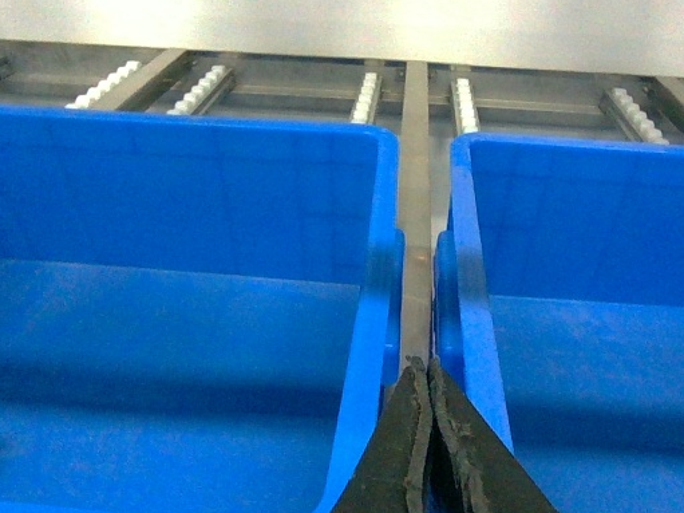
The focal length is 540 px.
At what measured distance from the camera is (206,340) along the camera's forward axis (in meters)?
0.462

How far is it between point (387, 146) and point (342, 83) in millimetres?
683

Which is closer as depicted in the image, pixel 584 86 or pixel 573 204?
pixel 573 204

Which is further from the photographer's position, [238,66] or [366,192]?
[238,66]

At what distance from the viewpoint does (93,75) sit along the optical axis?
1.082 metres

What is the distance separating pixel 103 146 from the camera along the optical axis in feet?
1.460

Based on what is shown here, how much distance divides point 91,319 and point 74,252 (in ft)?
0.262

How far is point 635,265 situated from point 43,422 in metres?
0.492

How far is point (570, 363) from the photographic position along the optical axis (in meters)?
0.437

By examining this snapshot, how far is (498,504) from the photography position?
2.57 inches

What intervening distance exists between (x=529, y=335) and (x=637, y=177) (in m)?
0.156

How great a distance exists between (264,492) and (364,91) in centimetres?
73.7

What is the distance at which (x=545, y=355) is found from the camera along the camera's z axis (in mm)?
443

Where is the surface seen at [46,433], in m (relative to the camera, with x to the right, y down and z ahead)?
(-0.213, 0.128, 0.400)

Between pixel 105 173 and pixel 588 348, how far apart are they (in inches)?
17.09

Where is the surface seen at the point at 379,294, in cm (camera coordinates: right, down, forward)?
(1.9, 1.9, 27.3)

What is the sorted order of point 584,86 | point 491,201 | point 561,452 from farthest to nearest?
point 584,86 > point 491,201 > point 561,452

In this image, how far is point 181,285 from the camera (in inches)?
20.07

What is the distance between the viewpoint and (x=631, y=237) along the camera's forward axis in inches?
17.31

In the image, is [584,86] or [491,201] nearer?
[491,201]

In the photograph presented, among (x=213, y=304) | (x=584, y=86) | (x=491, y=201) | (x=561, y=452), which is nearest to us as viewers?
(x=561, y=452)

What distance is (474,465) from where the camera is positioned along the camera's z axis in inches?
2.81

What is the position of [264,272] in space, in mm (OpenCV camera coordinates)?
(-71, 16, 509)
